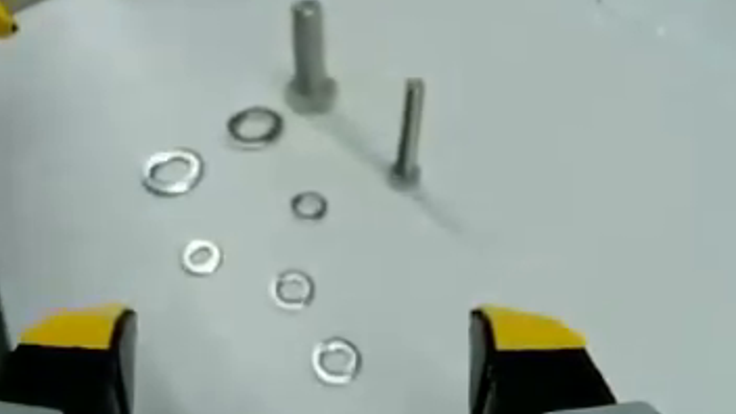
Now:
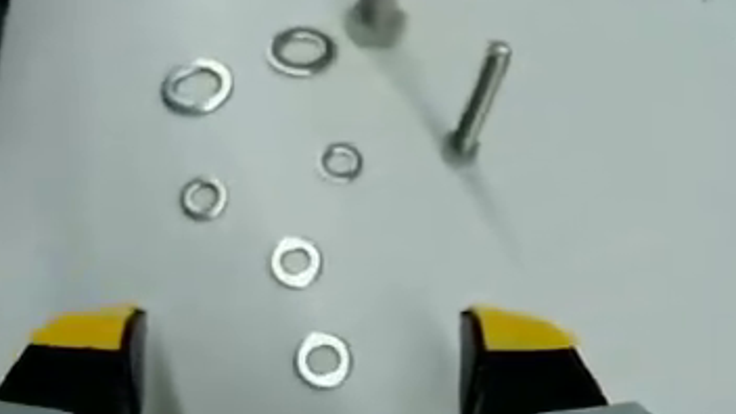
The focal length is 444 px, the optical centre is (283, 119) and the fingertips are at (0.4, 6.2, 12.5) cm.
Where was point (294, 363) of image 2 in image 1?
[310, 369]
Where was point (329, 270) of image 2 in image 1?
[320, 291]
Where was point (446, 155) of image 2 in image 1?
[393, 183]
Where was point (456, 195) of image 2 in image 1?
[412, 215]
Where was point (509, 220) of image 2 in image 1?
[459, 221]
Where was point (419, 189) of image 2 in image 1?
[378, 216]
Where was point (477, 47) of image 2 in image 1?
[399, 87]
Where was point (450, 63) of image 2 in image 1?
[380, 113]
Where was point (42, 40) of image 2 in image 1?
[20, 152]
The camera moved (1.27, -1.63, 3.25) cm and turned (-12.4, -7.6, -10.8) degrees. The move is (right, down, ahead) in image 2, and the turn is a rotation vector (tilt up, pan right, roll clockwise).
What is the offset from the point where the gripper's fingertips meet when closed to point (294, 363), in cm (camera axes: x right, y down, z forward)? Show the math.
Same point in image 1: (310, 369)
Lens distortion: noticeable, but triangulation still works here
Corrected for the turn = (310, 369) rotated by (12.4, 7.6, 10.8) degrees = (329, 263)
Parallax in y = 263 - 363 = -100 px
Pixels from centre = 263 - 119 = 144 px
Depth = (focal length * move down - pixels from centre * move ahead) / parallax = (444 * (-1.63) - 144 * 3.25) / (-100) = (-723.72 - 468) / (-100) = -1191.72 / (-100) = 11.9 cm
Right of the camera ≈ 0.3 cm
Down from the camera ≈ 7.3 cm
From the fingertips = (right, down, depth) - fingertips = (0.3, 7.3, 11.9) - (0.4, 6.2, 12.5) = (-0.1, 1.1, -0.6) cm
Would the fingertips close on that exact spot? maybe
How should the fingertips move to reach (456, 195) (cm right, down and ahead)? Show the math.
Same point in image 1: (412, 215)
Lens distortion: small
Corrected for the turn = (412, 215) rotated by (12.4, 7.6, 10.8) degrees = (462, 148)
Parallax in y = 148 - 195 = -47 px
Pixels from centre = 148 - 119 = 29 px
Depth = (focal length * move down - pixels from centre * move ahead) / parallax = (444 * (-1.63) - 29 * 3.25) / (-47) = (-723.72 - 94.25) / (-47) = -817.97 / (-47) = 17.4 cm
Right of the camera ≈ 7.3 cm
Down from the camera ≈ 3.2 cm
From the fingertips = (right, down, depth) - fingertips = (7.3, 3.2, 17.4) - (0.4, 6.2, 12.5) = (6.9, -3.0, 4.9) cm
Would the fingertips close on that exact spot? no
